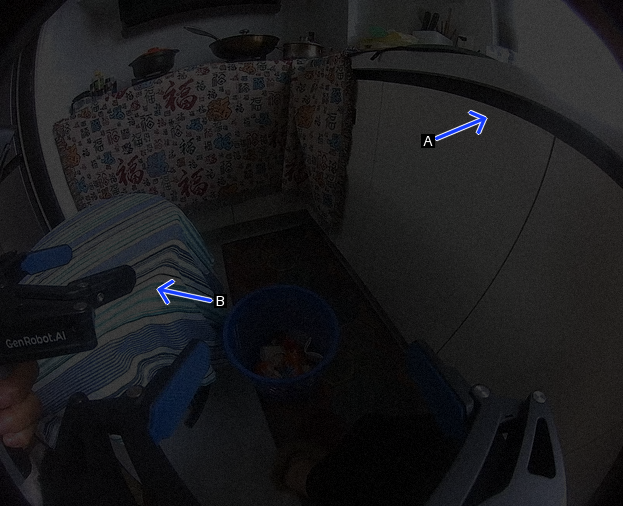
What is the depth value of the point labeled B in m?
0.303
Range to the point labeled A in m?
0.293
